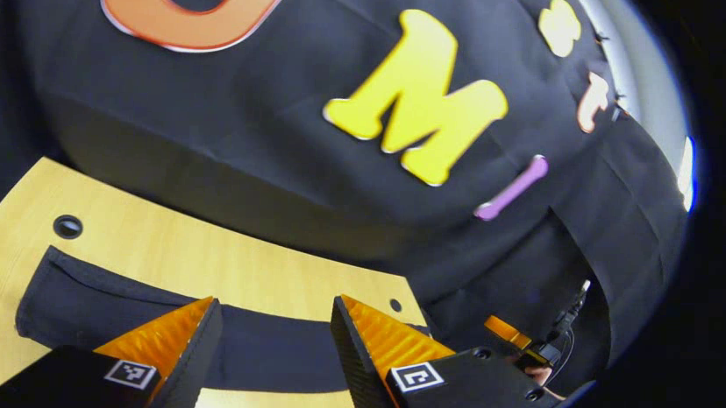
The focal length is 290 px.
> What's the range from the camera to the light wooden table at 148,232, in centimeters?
Around 40.0 cm.
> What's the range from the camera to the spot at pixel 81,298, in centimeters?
Around 21.1 cm.
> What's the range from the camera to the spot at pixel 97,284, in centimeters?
Around 24.4 cm.
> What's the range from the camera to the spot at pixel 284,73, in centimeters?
Around 38.0 cm.
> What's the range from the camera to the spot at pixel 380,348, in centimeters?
Around 9.6 cm.
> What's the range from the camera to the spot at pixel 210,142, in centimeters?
Around 40.4 cm.
